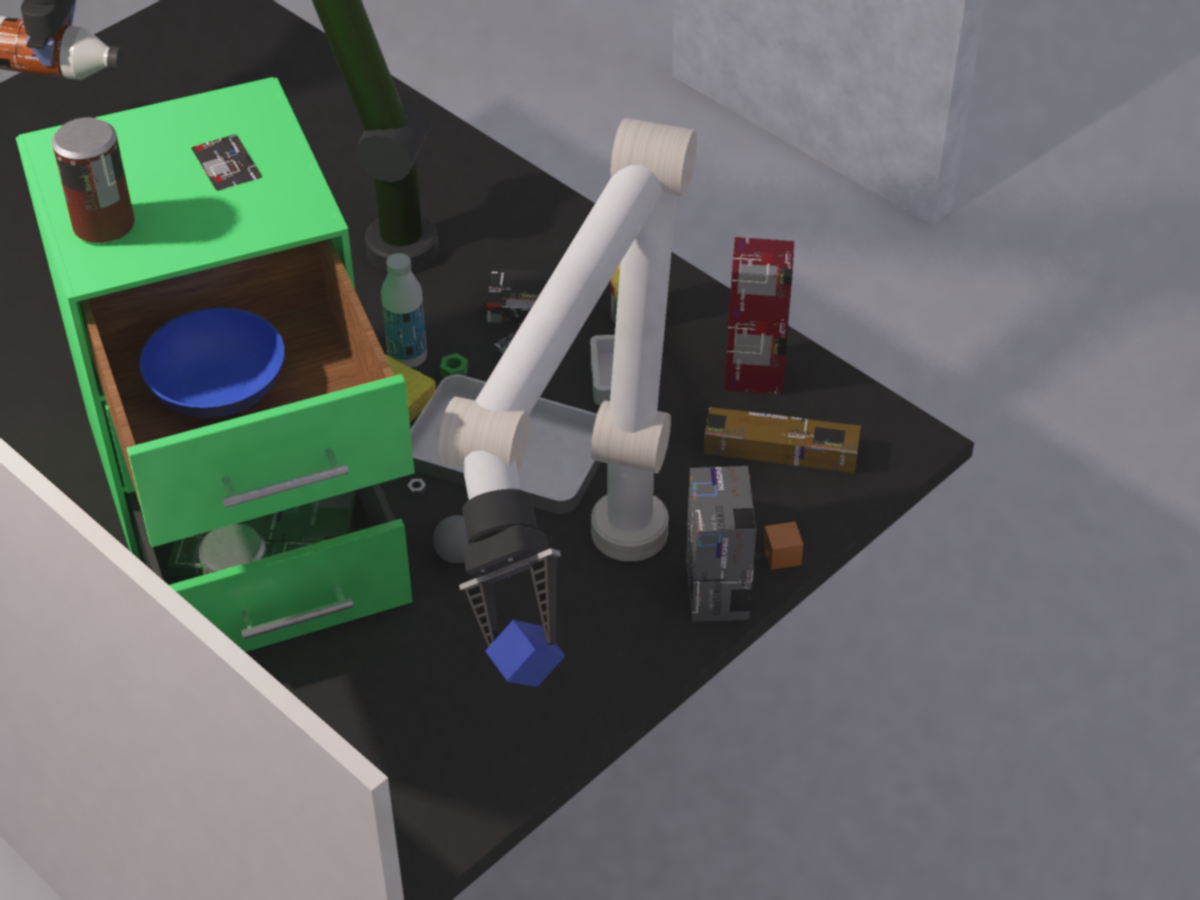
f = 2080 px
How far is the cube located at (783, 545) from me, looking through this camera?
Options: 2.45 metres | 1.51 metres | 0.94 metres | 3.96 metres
2.45 metres
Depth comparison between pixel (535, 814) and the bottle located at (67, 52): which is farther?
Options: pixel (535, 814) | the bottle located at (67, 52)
the bottle located at (67, 52)
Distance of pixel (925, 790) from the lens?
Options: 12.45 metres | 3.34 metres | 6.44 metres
3.34 metres
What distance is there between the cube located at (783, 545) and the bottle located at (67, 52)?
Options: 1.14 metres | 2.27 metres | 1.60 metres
1.14 metres
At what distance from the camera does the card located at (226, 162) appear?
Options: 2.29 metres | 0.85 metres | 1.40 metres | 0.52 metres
2.29 metres
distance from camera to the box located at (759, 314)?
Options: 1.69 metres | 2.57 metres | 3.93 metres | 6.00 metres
2.57 metres
